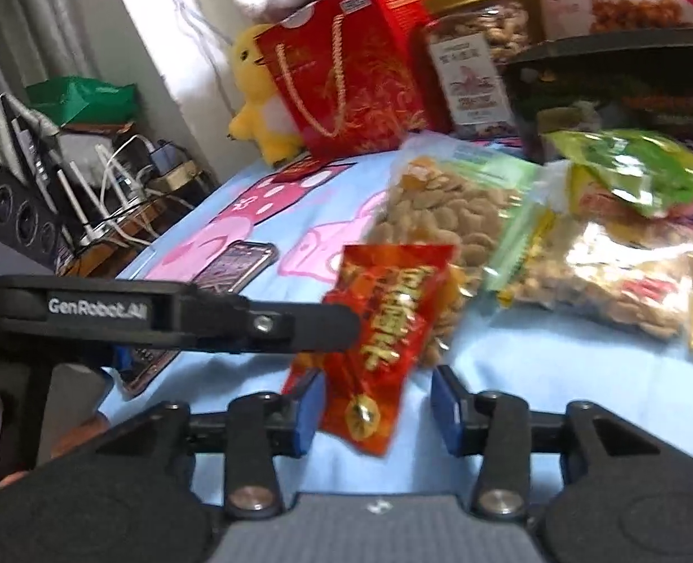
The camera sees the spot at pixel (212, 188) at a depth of 77.6 centimeters.
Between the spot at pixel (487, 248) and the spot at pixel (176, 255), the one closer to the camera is the spot at pixel (487, 248).
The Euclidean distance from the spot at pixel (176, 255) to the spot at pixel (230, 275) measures 20.0 centimeters.
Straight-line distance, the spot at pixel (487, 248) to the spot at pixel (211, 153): 75.1 centimeters.
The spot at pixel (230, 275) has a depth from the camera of 33.2 centimeters.
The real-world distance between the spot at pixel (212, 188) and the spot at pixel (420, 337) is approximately 71.1 centimeters.
